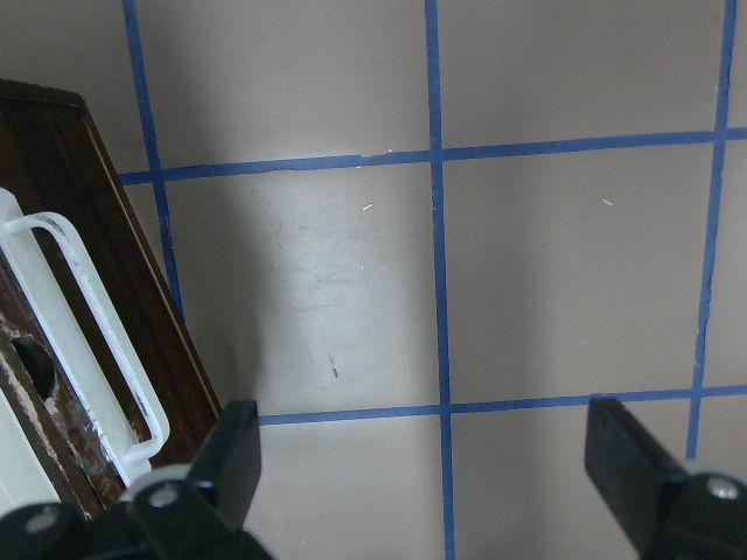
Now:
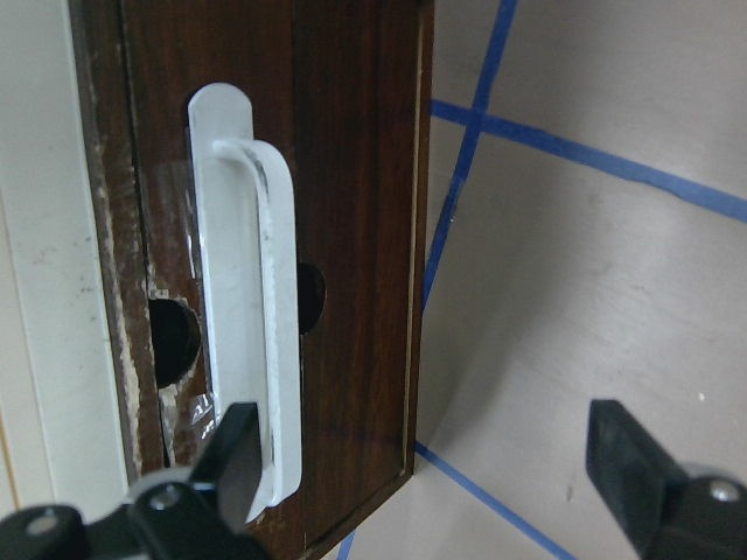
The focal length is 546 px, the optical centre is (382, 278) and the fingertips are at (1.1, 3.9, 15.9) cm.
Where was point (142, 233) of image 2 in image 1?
out of view
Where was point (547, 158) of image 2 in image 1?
[214, 179]
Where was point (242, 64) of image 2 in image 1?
out of view
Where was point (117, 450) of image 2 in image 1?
[33, 453]
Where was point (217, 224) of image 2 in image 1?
[31, 277]
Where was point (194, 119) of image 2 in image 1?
out of view
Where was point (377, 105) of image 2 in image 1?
[86, 185]
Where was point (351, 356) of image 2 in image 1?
[153, 361]
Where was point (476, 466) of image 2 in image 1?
[275, 400]
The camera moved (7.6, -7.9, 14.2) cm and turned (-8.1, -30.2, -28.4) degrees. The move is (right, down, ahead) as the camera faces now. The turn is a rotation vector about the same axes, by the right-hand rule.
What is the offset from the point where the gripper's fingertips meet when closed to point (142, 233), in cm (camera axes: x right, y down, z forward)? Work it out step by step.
Same point in image 1: out of view, so can't triangulate
Estimated depth ~ 20.3 cm
Right of the camera = (x - centre x) * depth / focal length = (142 - 382) * 20.3 / 546 = -8.9 cm
Down from the camera = (y - centre y) * depth / focal length = (233 - 278) * 20.3 / 546 = -1.7 cm
From the fingertips = (right, down, depth) - fingertips = (-8.9, -1.7, 20.3) - (1.1, 3.9, 15.9) = (-10.0, -5.6, 4.4) cm
Between the fingers? no
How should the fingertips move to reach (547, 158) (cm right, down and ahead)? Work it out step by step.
Same point in image 1: (214, 179)
Lens distortion: small
With the camera's turn undone = (214, 179) rotated by (8.1, 30.2, 28.4) degrees = (588, 98)
Parallax in y = 98 - 158 = -60 px
Pixels from centre = 98 - 278 = -180 px
Depth = (focal length * move down - pixels from centre * move ahead) / parallax = (546 * (-7.9) - (-180) * 14.2) / (-60) = (-4313.4 - (-2556)) / (-60) = -1757.4 / (-60) = 29.3 cm
Right of the camera = (x - centre x) * depth / focal length = (547 - 382) * 29.3 / 546 = 8.9 cm
Down from the camera = (y - centre y) * depth / focal length = (158 - 278) * 29.3 / 546 = -6.4 cm
From the fingertips = (right, down, depth) - fingertips = (8.9, -6.4, 29.3) - (1.1, 3.9, 15.9) = (7.8, -10.3, 13.4) cm
Between the fingers? no
